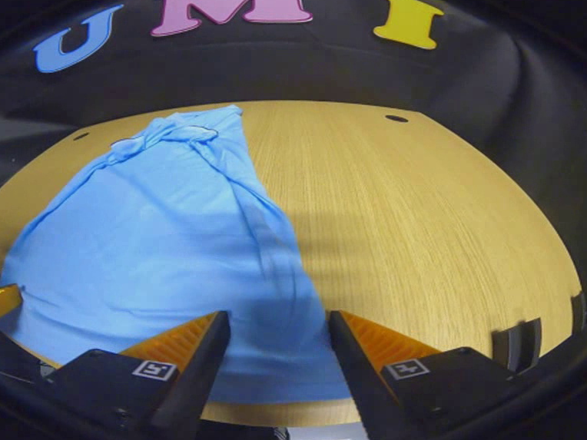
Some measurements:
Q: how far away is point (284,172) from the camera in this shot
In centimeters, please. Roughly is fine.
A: It's roughly 28 centimeters from the lens.
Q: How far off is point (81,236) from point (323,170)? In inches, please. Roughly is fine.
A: Estimated: 13 inches.
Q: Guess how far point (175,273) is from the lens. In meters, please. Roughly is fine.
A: Roughly 0.17 meters.
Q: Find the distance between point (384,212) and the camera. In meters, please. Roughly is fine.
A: It's 0.23 meters away.
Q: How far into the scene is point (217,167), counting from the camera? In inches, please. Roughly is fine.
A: Roughly 11 inches from the viewpoint.
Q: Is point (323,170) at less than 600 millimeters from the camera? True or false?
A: True
